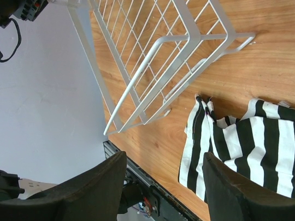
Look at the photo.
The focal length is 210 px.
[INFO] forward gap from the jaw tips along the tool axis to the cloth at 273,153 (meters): 0.07
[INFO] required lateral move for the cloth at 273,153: right
